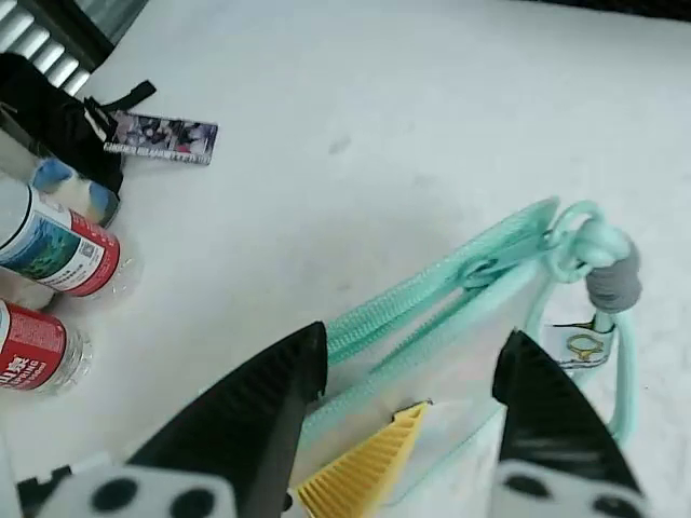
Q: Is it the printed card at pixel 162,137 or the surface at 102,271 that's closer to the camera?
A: The surface at 102,271
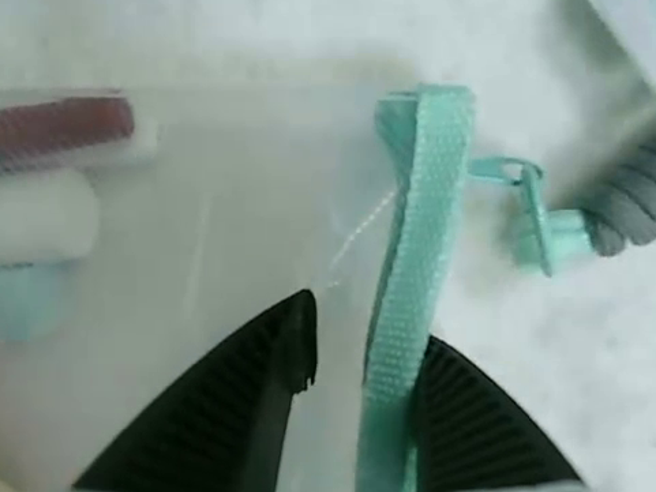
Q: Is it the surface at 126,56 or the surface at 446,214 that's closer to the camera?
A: The surface at 446,214
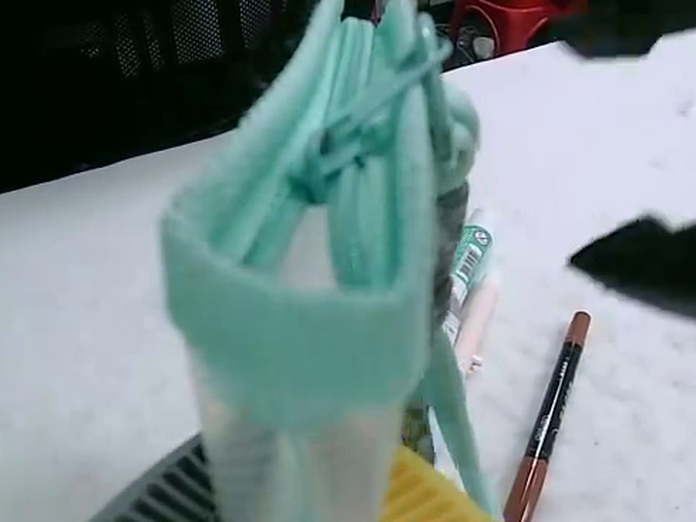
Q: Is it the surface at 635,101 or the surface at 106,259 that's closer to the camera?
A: The surface at 106,259
